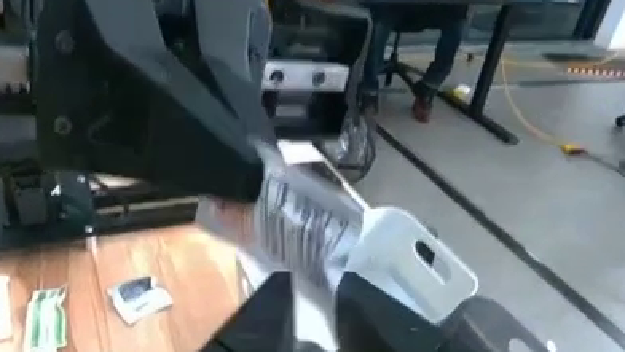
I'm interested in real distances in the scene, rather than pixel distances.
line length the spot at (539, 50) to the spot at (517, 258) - 3.4 m.
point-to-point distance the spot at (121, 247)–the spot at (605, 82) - 4.7 m.
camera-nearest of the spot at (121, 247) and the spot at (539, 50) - The spot at (121, 247).
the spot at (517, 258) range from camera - 2.1 m.
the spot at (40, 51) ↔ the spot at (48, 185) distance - 0.5 m.
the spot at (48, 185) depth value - 0.5 m.
